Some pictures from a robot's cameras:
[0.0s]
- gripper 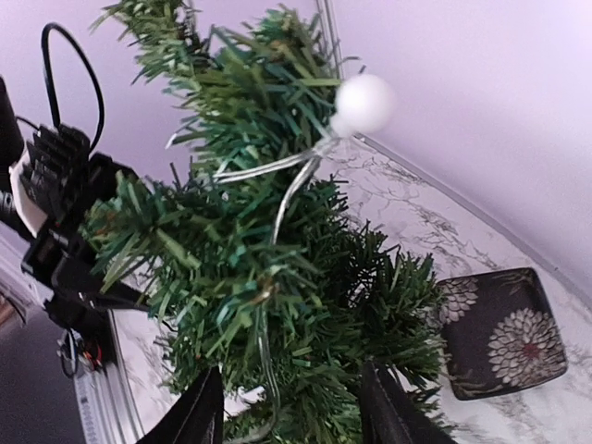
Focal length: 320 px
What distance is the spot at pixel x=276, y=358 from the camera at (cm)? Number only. 11.9
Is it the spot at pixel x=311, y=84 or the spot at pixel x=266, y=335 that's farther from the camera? spot at pixel x=266, y=335
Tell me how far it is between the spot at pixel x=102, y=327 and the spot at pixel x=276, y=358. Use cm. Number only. 58.3
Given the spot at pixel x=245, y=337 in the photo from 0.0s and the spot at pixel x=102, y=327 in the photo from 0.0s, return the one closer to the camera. spot at pixel x=245, y=337 in the photo from 0.0s
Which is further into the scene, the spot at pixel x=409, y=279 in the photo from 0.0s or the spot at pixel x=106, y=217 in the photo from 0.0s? spot at pixel x=409, y=279 in the photo from 0.0s
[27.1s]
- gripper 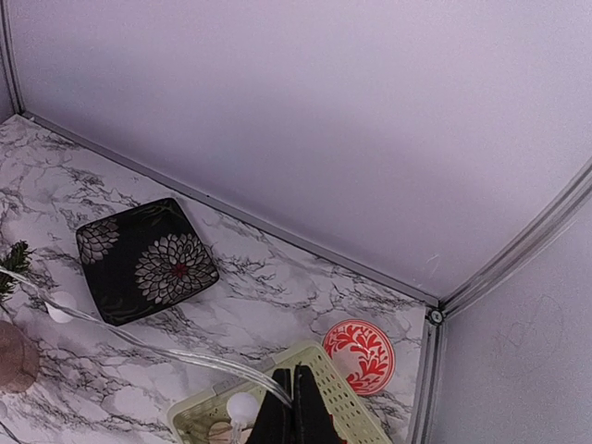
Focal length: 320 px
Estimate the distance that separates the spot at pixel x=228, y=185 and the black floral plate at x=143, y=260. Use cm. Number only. 21.2
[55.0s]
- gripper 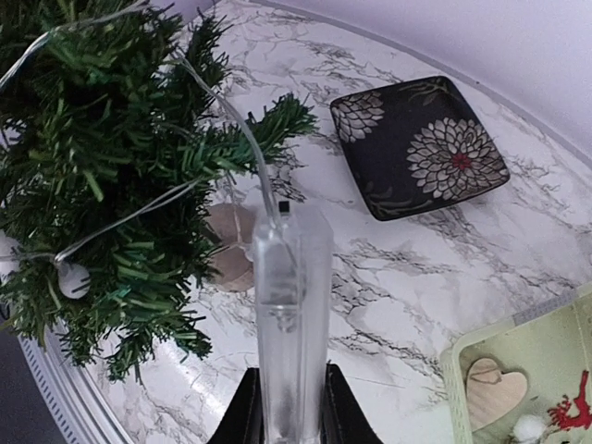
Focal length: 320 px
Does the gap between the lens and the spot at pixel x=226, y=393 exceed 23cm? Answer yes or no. yes
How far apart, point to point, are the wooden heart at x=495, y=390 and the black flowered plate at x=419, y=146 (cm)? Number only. 30.5
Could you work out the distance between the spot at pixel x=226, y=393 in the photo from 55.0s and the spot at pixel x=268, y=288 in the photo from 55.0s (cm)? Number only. 32.1
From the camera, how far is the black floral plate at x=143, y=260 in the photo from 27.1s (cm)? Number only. 47.1
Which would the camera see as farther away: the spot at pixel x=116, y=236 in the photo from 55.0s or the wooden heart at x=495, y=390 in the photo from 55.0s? wooden heart at x=495, y=390 in the photo from 55.0s
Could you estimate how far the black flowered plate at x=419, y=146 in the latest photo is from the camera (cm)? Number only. 38.2
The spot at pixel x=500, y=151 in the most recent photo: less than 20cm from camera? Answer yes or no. no
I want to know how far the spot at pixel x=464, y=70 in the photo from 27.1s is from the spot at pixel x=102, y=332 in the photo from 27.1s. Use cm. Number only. 59.6
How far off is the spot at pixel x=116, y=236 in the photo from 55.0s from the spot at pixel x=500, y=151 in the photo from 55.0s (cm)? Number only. 44.8
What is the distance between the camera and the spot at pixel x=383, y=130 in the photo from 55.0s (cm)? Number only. 40.1
